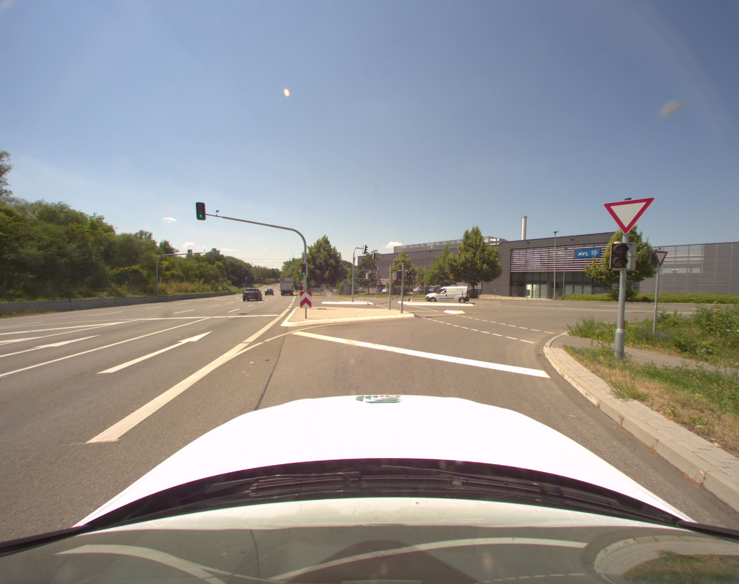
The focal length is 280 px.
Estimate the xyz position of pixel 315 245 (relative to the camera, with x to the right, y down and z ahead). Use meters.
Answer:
(-11.02, -8.22, 51.48)

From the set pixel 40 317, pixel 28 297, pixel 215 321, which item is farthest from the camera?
pixel 28 297

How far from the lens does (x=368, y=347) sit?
23.9 ft

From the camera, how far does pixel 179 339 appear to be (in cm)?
841

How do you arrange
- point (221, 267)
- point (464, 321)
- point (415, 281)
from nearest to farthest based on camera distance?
point (464, 321), point (415, 281), point (221, 267)

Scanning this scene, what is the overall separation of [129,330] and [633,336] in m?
18.3

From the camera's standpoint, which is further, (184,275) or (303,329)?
(184,275)

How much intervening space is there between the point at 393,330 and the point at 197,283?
56.1m

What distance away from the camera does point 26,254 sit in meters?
20.4

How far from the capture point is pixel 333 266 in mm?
51398

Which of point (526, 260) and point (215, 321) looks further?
point (526, 260)

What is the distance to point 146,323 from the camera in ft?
41.1

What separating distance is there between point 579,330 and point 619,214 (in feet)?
21.4

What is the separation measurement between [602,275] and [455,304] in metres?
18.2

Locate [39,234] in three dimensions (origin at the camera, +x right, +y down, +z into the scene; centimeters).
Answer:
(-2588, -422, 2136)

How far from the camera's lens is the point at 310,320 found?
485 inches

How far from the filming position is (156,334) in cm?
926

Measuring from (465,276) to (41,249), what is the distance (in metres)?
43.7

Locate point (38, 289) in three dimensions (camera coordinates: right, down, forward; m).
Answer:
(-25.35, -0.08, 20.87)

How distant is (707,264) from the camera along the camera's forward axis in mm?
38653

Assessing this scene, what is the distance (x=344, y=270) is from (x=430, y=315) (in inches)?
1422

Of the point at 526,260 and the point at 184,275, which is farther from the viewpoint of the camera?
the point at 526,260

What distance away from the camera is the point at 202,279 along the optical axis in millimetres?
58796
